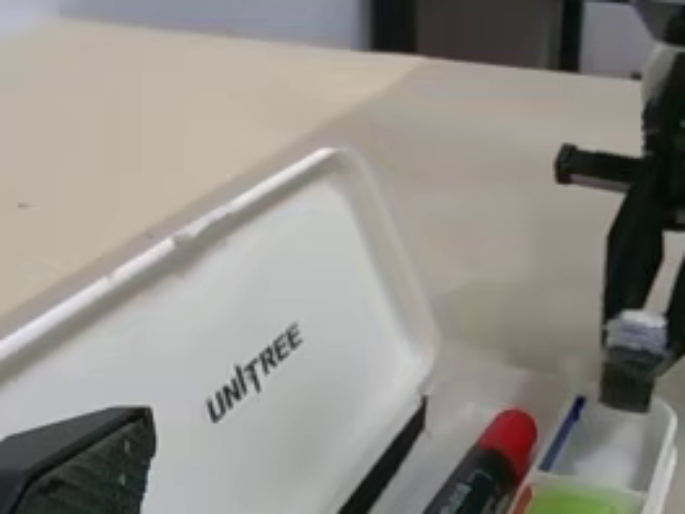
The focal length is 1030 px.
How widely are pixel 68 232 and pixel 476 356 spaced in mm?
232

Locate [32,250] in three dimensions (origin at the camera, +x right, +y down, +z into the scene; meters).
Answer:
(-0.144, -0.002, 0.498)

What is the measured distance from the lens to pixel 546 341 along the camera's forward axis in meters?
0.394

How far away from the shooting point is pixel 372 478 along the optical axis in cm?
29.9

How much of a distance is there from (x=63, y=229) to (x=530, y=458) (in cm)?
29.3

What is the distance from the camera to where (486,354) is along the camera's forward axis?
0.386 metres

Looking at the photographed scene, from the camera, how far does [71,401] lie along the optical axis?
0.215 metres

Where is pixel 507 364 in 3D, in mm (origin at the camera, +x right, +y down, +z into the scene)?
(61, 40, 377)

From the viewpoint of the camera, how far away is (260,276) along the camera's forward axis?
275 mm

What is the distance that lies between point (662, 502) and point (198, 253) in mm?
152

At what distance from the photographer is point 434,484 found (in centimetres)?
30.6

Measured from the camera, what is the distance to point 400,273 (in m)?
0.335

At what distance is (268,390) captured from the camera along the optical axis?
0.886 ft

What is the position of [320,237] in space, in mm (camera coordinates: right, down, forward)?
(-6, -5, 304)

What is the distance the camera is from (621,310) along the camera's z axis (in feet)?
1.060
